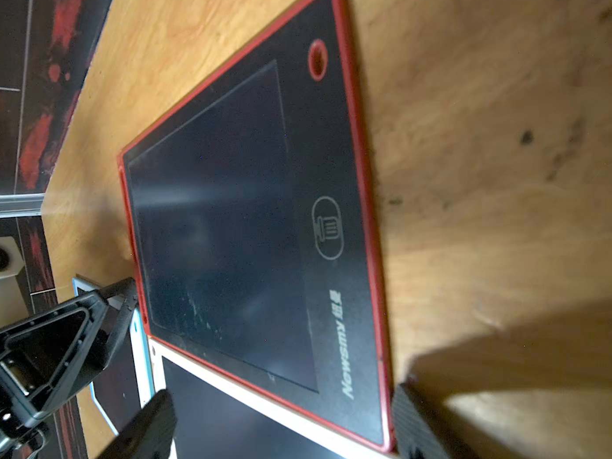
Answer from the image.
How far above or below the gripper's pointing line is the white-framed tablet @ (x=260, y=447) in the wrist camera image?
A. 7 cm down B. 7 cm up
A. 7 cm down
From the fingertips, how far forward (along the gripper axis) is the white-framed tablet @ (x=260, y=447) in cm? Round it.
3 cm
